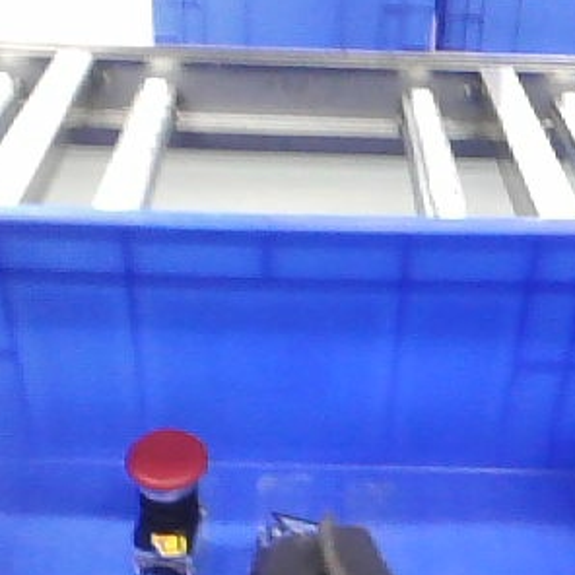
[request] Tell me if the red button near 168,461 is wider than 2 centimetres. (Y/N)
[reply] Y
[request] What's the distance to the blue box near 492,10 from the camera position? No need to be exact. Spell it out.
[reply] one hundred seventy-seven centimetres
